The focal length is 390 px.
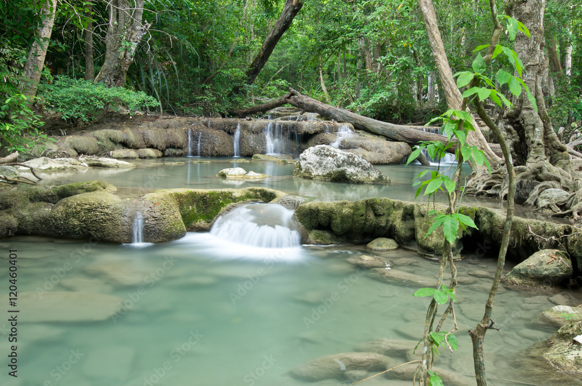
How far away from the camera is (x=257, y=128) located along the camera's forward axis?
43.3ft

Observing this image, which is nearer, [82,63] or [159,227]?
[159,227]

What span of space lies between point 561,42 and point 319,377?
68.6ft

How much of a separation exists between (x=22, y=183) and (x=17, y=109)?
4.03 feet

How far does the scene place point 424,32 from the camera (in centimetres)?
1222

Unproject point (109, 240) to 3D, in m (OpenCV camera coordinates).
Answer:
(-2.20, 0.58, 4.70)

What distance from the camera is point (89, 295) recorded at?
343cm

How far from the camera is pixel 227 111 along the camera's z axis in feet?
52.3

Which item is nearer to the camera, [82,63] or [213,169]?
[213,169]

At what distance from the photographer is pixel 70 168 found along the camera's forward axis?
7973 mm

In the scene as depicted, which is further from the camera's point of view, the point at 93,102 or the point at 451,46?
the point at 451,46

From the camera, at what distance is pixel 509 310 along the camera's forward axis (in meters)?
3.41

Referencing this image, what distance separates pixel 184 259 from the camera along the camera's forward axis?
4.46 metres

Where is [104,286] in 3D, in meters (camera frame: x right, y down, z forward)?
(-1.74, 0.87, 3.63)

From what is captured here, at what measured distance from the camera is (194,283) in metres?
3.92

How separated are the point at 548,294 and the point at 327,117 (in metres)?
11.8

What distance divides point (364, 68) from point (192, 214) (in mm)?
13675

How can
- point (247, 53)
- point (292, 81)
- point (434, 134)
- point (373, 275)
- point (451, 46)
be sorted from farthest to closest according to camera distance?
point (292, 81), point (247, 53), point (451, 46), point (434, 134), point (373, 275)

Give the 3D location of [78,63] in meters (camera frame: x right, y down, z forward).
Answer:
(-6.65, -4.07, 12.16)

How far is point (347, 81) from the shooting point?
16.9 m

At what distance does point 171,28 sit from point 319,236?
12.0 metres

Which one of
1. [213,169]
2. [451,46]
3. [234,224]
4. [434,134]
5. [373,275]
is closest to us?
[373,275]

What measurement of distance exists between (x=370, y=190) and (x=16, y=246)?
5.20 m
